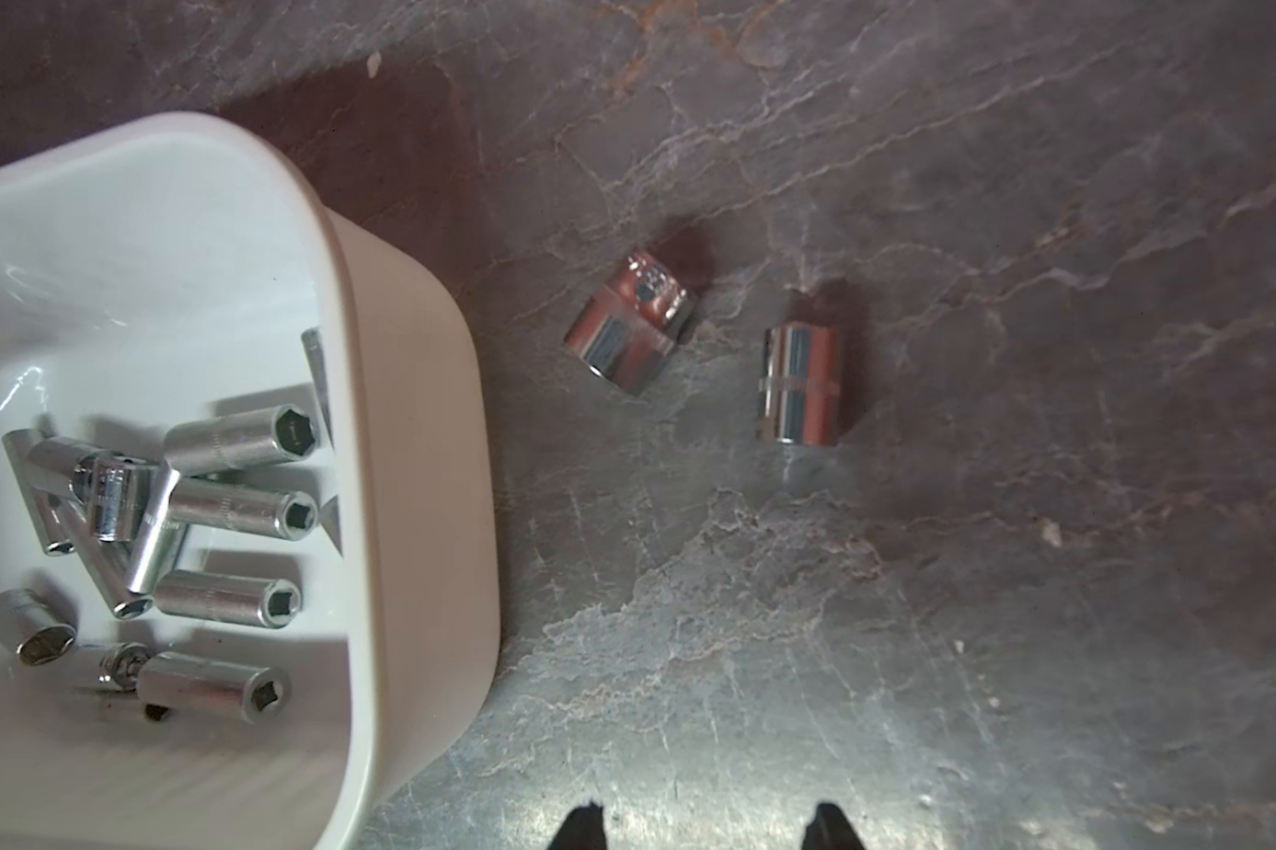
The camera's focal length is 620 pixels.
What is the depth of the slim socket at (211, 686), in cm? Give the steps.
Real size ≈ 5.1 cm
Edges: (138, 675), (286, 699)
Size in the image = sqrt((286 - 138)^2 + (699 - 675)^2) = 150 px
Depth = focal length * real size / size in the image = 620 * 5.1 / 150 = 21.1 cm
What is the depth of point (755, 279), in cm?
16.3
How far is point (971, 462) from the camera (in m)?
0.150
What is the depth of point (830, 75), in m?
0.156
